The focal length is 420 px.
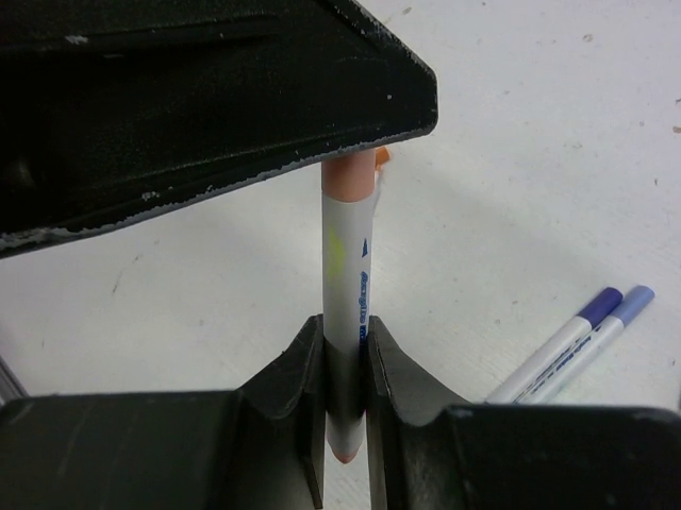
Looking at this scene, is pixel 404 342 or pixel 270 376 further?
pixel 404 342

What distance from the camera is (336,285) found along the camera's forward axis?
4.19 inches

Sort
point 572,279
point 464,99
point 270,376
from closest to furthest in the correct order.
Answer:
point 270,376 < point 572,279 < point 464,99

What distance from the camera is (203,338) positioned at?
0.340m

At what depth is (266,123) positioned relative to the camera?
7.1cm

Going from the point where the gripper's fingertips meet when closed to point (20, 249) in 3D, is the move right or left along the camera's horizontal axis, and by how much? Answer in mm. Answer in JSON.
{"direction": "left", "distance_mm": 42}

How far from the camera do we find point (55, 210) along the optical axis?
0.187 feet

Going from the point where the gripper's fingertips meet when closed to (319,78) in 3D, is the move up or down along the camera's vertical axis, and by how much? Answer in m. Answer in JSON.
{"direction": "up", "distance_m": 0.050}

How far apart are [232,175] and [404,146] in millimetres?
306

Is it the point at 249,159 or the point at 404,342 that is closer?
the point at 249,159

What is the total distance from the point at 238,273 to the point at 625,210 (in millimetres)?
301

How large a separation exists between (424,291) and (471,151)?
0.124m

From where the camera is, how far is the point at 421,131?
0.279 feet

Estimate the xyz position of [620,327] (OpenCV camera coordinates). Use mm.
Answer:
(178, 43, 272)

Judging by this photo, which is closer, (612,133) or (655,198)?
(655,198)

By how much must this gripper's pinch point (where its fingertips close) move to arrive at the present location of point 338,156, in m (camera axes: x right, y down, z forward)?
(-0.001, -0.038, -0.070)

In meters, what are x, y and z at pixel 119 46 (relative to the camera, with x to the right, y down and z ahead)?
(-0.031, -0.029, 0.056)

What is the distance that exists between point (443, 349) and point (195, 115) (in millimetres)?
264

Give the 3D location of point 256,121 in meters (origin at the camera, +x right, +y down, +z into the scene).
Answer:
(-0.015, -0.023, 0.070)

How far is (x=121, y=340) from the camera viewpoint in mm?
356

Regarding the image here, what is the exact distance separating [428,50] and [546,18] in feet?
0.345

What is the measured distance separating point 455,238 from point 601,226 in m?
0.103

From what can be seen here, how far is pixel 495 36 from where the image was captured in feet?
1.214

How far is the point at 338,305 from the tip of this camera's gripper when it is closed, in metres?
0.041

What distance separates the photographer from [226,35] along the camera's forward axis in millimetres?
63

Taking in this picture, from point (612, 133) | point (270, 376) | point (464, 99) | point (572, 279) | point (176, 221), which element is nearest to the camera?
point (270, 376)

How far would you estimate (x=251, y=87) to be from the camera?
68 mm
